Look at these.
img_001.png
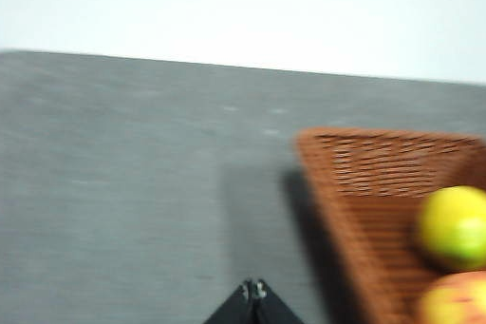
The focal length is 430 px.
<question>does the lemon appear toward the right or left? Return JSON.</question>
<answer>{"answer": "right"}</answer>
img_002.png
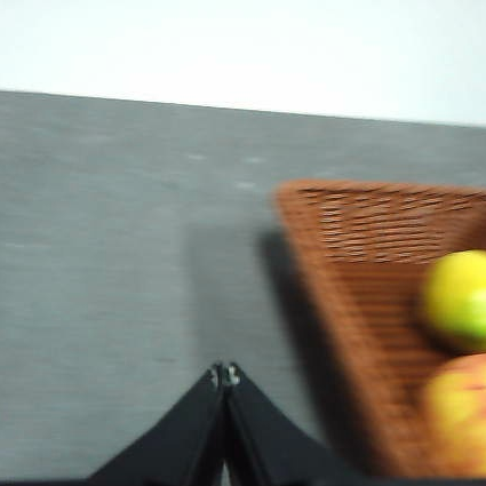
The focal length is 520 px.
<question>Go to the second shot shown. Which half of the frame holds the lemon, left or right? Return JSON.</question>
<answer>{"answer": "right"}</answer>
